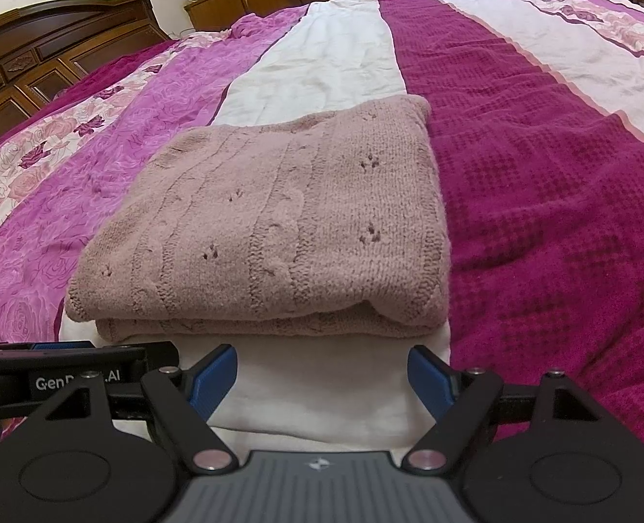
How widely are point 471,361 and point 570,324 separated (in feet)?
0.182

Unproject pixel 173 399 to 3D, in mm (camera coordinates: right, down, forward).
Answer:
(-34, 31, 73)

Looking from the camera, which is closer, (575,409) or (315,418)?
(575,409)

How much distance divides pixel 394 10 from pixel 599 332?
93.8 centimetres

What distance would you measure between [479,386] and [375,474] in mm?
45

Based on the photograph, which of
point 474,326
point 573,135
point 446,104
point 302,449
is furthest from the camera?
point 446,104

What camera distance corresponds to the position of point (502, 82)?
0.345 m

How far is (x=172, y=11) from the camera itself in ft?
6.153

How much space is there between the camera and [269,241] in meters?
0.167

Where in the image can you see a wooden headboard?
(31, 75)

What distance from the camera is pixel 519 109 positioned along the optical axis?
0.937ft

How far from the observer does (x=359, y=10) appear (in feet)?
2.930

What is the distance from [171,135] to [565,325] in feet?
1.901

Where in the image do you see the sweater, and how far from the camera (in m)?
[273, 219], 0.174 m

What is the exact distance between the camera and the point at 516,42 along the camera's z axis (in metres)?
0.419

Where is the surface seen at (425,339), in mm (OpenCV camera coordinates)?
(49, 37, 165)

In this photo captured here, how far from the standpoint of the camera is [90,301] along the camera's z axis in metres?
0.187

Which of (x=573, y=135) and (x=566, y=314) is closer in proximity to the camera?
(x=566, y=314)

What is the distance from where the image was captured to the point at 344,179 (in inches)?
7.09
